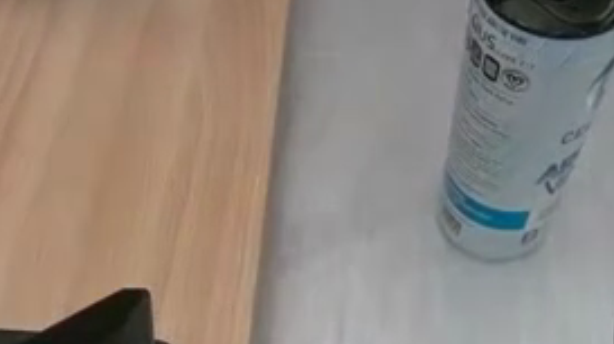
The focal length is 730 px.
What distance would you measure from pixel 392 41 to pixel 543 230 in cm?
16.5

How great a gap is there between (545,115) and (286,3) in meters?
0.191

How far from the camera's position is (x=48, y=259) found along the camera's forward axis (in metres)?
0.313

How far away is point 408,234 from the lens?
373mm

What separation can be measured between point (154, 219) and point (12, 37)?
15.1 cm

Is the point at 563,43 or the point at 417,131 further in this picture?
the point at 417,131

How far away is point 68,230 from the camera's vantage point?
12.69 inches

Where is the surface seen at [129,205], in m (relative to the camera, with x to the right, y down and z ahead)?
(-0.080, 0.015, 0.330)

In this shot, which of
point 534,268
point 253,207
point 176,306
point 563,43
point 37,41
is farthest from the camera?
point 37,41

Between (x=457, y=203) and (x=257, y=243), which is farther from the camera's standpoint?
(x=457, y=203)

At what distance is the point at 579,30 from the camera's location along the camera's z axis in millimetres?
240

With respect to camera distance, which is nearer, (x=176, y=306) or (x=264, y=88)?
(x=176, y=306)

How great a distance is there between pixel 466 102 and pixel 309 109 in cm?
14.6

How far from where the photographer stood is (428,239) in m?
0.371

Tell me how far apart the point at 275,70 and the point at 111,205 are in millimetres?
111

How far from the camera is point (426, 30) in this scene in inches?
18.22

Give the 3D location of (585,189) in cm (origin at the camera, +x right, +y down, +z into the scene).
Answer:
(14.9, 1.0, 38.8)

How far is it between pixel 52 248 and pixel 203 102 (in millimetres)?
104

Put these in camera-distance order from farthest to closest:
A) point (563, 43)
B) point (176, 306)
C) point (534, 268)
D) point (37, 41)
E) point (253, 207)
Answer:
point (37, 41) > point (534, 268) > point (253, 207) > point (176, 306) > point (563, 43)

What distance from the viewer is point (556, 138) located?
28.0 centimetres

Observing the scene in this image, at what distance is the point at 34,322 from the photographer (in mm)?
295

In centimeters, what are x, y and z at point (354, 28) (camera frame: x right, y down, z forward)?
(3.0, -9.1, 46.6)

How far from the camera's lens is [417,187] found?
1.283 feet
